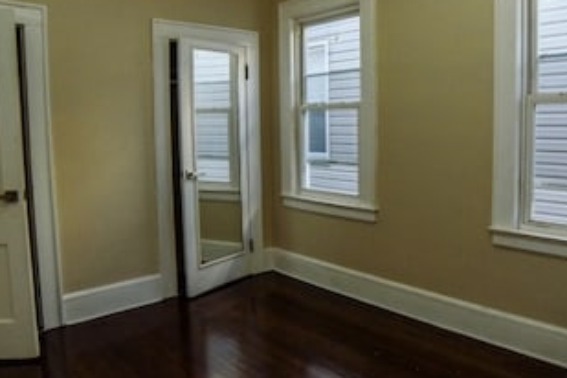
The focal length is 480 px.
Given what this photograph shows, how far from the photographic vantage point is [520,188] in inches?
103

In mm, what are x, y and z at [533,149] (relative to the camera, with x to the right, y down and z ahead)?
(1434, -226, 2562)

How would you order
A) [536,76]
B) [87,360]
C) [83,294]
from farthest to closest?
[83,294], [87,360], [536,76]

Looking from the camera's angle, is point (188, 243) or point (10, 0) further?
point (188, 243)

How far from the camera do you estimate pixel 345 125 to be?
145 inches

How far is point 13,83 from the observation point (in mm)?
2898

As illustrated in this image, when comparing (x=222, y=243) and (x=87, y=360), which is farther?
(x=222, y=243)

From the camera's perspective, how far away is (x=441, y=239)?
304 centimetres

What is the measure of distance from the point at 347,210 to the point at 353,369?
1.32 metres

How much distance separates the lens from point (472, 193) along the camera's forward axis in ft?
9.27

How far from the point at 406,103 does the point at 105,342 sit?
2.44 meters

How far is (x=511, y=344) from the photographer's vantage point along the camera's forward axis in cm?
271

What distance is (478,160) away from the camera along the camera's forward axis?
2766 mm

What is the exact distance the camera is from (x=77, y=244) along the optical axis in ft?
11.6

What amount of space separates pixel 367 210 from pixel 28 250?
215 cm

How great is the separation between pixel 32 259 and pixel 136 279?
2.36 ft

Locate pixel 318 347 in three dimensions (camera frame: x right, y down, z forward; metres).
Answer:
(0.23, 0.94, 2.93)

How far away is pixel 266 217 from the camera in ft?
14.5

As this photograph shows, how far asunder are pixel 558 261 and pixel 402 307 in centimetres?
116

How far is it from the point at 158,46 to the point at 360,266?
7.33 ft

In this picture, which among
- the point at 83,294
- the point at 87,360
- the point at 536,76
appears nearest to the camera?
the point at 536,76

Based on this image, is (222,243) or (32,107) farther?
(222,243)

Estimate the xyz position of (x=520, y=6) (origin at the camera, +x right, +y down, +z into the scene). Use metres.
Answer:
(1.33, -1.02, 2.47)
